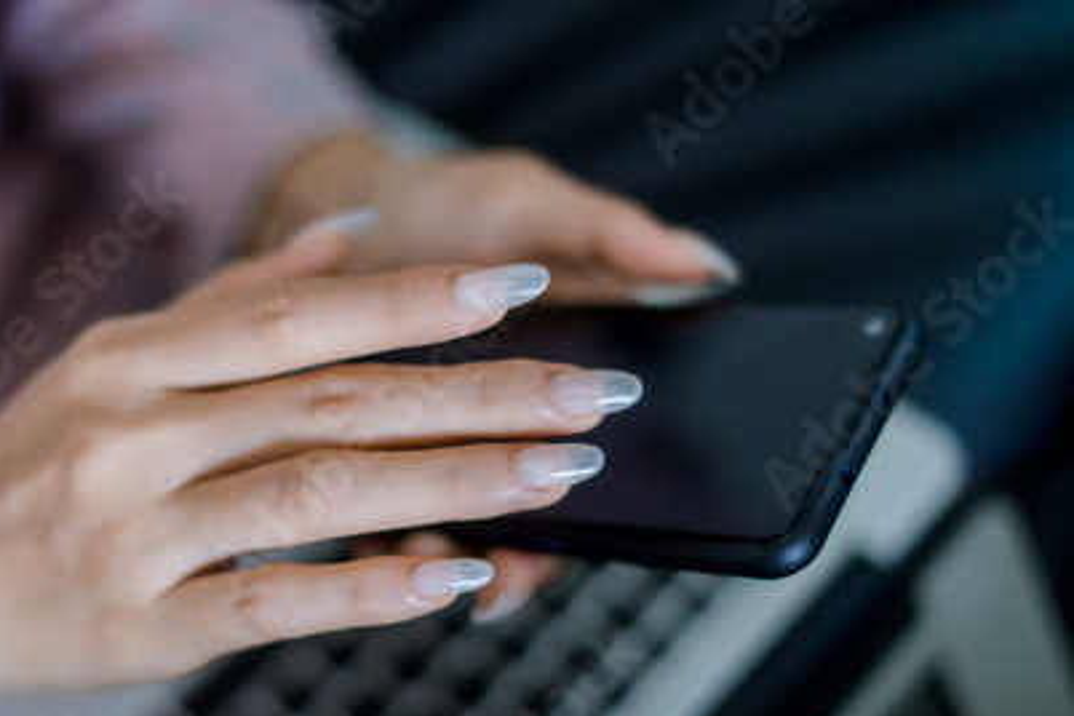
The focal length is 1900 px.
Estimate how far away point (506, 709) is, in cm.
45.1
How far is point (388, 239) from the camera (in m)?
0.512
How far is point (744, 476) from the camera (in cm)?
40.5
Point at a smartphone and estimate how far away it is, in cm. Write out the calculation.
Location: (709, 431)
Endpoints: (447, 527), (901, 388)
Span in pixels = sqrt((901 - 447)**2 + (527 - 388)**2) = 475 px
Actual span ~ 10.3 cm
Distance from the camera = focal length * actual span / span in pixels = 1900 * 10.3 / 475 = 41.2 cm
